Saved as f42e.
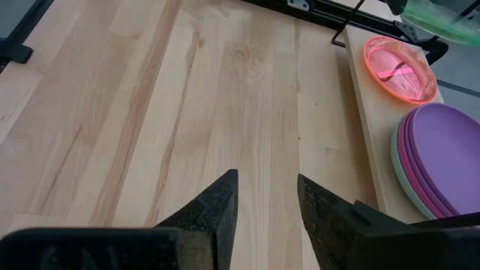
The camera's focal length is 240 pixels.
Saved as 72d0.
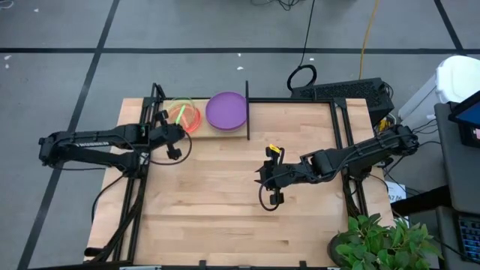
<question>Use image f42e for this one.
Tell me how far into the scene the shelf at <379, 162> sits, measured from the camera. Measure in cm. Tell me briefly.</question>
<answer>Around 35.0 centimeters.</answer>
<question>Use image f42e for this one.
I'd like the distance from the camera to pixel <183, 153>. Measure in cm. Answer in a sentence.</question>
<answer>Pixel <183, 153> sits about 32.5 centimeters away.</answer>
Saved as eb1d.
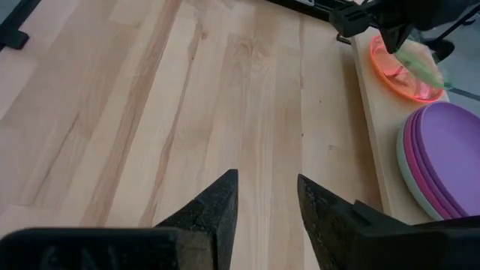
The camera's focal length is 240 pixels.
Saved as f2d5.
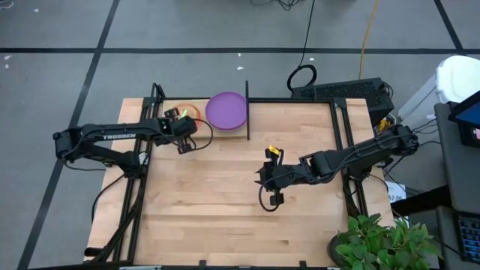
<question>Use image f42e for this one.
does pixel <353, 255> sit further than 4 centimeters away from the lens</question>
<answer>Yes</answer>
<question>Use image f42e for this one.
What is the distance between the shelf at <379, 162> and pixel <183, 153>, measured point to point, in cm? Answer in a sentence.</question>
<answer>They're about 27.9 centimeters apart.</answer>
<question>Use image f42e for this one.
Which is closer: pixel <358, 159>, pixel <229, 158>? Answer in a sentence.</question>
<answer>Pixel <229, 158> is closer to the camera.</answer>
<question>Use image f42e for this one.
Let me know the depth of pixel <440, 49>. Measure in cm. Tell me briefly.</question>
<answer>Looks like 56.8 centimeters.</answer>
